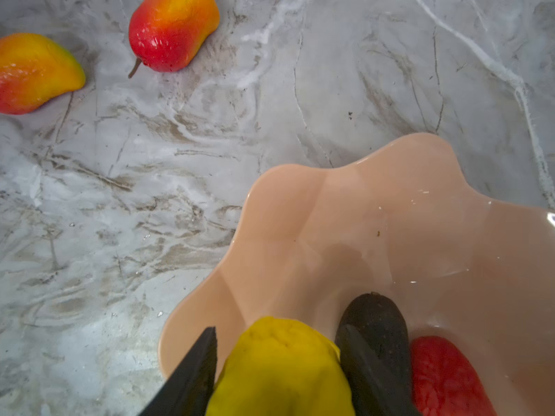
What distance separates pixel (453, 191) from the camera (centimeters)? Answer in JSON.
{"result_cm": 14.8}

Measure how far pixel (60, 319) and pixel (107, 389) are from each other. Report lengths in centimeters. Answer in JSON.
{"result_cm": 6.3}

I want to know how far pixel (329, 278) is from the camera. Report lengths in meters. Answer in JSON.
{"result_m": 0.182}

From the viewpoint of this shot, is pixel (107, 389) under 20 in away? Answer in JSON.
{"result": true}

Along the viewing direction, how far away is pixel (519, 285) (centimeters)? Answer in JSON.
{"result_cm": 14.9}

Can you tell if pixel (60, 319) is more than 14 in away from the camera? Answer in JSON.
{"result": false}

